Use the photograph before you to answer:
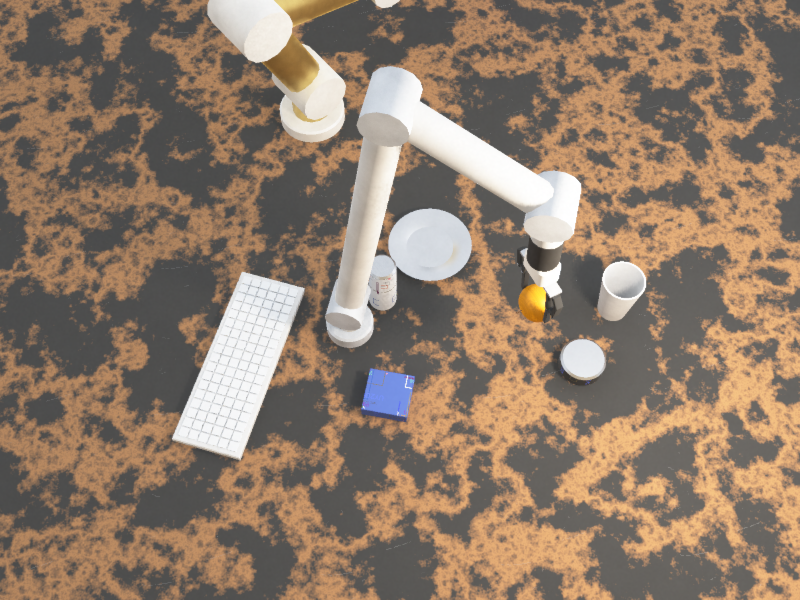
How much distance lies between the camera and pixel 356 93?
2085 millimetres

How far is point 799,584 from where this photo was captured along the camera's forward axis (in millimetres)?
1613

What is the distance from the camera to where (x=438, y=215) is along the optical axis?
192.9cm

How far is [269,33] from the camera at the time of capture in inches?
65.76

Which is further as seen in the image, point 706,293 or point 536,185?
point 706,293

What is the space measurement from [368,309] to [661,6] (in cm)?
104.3

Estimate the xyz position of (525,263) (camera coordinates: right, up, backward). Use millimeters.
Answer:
(193, 56, -1465)

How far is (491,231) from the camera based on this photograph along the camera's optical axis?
1.927 meters

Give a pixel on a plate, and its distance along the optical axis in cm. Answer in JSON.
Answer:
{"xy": [430, 244], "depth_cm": 190.8}

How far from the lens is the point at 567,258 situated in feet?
6.231

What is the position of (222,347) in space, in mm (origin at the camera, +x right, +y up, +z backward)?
(-334, -89, -1789)

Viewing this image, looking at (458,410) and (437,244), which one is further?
(437,244)

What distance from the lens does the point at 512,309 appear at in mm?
1847

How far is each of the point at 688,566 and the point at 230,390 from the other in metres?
0.864

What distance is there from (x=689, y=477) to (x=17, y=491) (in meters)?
1.193

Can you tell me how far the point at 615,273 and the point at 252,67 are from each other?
3.049ft

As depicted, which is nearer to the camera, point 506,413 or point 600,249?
point 506,413

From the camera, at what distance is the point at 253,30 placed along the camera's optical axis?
163.7 centimetres

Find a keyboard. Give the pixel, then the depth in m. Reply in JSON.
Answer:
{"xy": [239, 366], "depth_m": 1.772}
